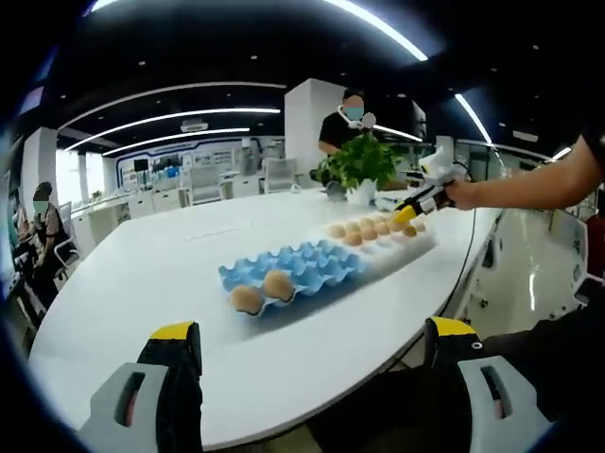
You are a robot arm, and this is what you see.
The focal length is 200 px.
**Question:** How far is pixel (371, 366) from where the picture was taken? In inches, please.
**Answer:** About 7.2 inches.

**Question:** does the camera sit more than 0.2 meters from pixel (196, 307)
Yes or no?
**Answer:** Yes

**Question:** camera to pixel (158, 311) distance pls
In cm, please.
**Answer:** Pixel (158, 311) sits about 24.7 centimeters away.

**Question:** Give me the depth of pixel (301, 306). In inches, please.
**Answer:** It's roughly 11.5 inches from the lens.

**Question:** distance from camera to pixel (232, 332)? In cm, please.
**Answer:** About 23.4 centimeters from the camera.

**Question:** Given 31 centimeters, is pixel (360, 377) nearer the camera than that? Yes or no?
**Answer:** Yes

